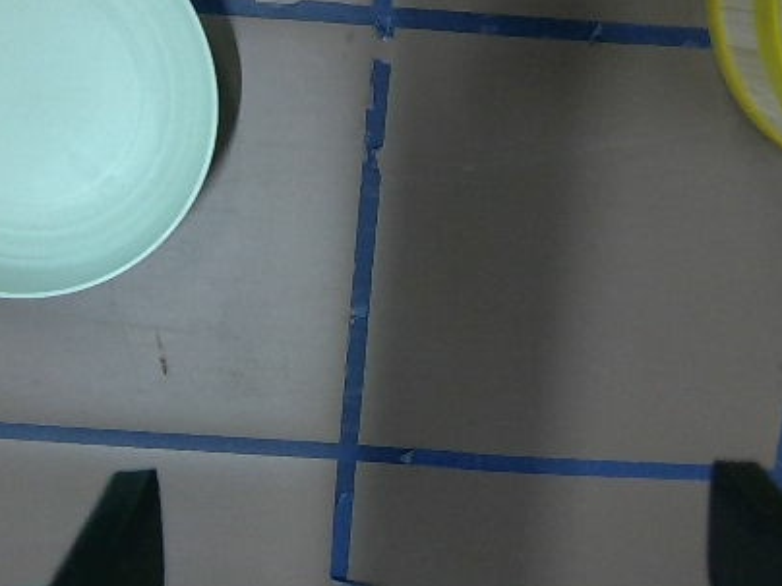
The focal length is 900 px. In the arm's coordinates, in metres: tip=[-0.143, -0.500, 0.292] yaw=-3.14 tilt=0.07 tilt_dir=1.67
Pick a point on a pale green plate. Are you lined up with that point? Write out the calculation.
Pale green plate: pixel (8, 84)
Where the gripper would land: (383, 170)
Error right in the image ≈ -0.187 m
Error up in the image ≈ 0.048 m
Image right, in the arm's axes = (cos(yaw), sin(yaw)) = (cos(-3.14), sin(-3.14)) = (-1.000, -0.002)
Image up, in the arm's axes = (-sin(yaw), cos(yaw)) = (0.002, -1.000)
Move = error right * image right + error up * image up = -0.187 * (-1.000, -0.002) + 0.048 * (0.002, -1.000) = (0.187, -0.048) m
Goal = tip + move = (-0.143, -0.500) + (0.187, -0.048) = (0.044, -0.548) m
Length of the move = sqrt(0.187^2 + (-0.048)^2) = 0.193 m
Lined up (within 0.02 m)? 0.193 >= 0.02, so no
